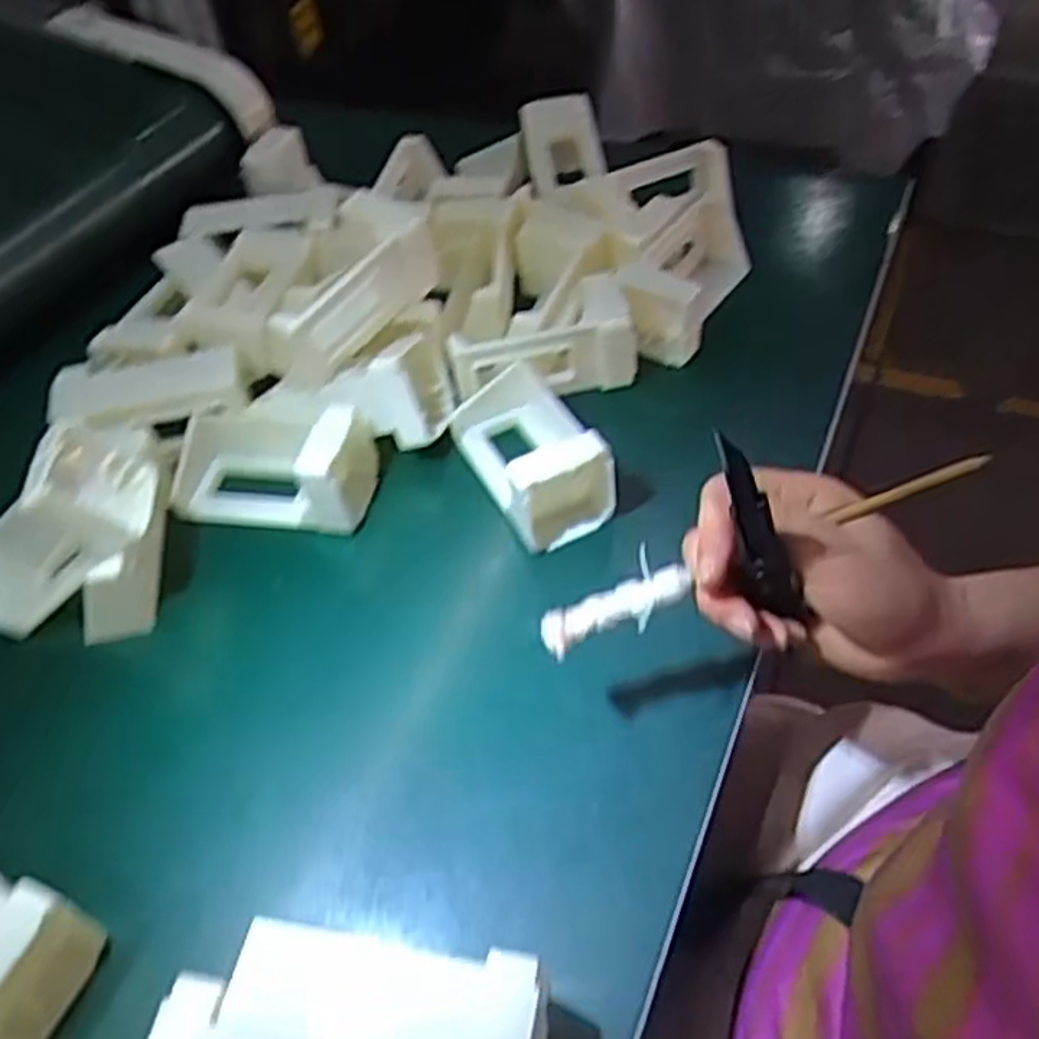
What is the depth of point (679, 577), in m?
0.39
